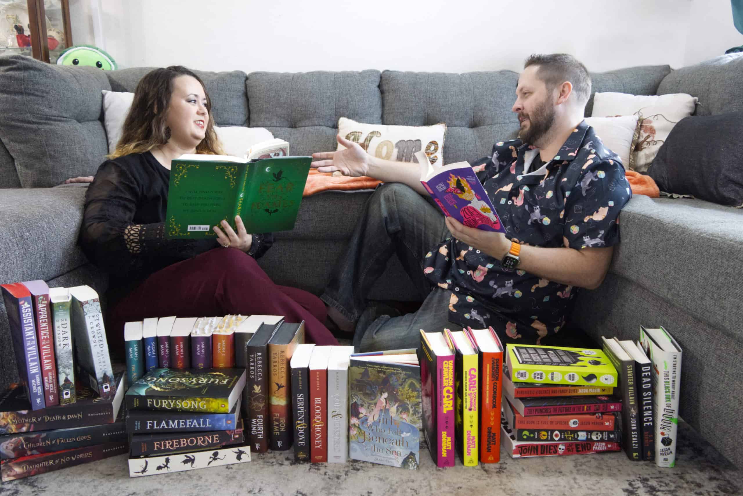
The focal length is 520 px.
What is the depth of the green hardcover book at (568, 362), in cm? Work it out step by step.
Edges: (505, 362), (615, 368)
Physical size: about 22.4 cm
Size in pixels = sqrt((615 - 505)^2 + (368 - 362)^2) = 110 px
Distance from the camera = focal length * physical size / size in pixels = 520 * 22.4 / 110 = 105.9 cm
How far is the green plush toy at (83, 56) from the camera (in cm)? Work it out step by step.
Edges: (57, 58), (116, 65)
Physical size: about 28.2 cm
Size in pixels = sqrt((116 - 57)^2 + (65 - 58)^2) = 59 px
Distance from the camera = focal length * physical size / size in pixels = 520 * 28.2 / 59 = 248.5 cm
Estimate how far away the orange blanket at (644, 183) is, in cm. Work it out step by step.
Edges: (625, 171), (659, 196)
Physical size: about 13.3 cm
Size in pixels = sqrt((659 - 625)^2 + (196 - 171)^2) = 42 px
Distance from the camera = focal length * physical size / size in pixels = 520 * 13.3 / 42 = 164.7 cm
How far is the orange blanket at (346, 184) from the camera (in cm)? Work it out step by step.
Edges: (303, 190), (380, 182)
Physical size: about 26.6 cm
Size in pixels = sqrt((380 - 303)^2 + (190 - 182)^2) = 77 px
Distance from the camera = focal length * physical size / size in pixels = 520 * 26.6 / 77 = 179.6 cm
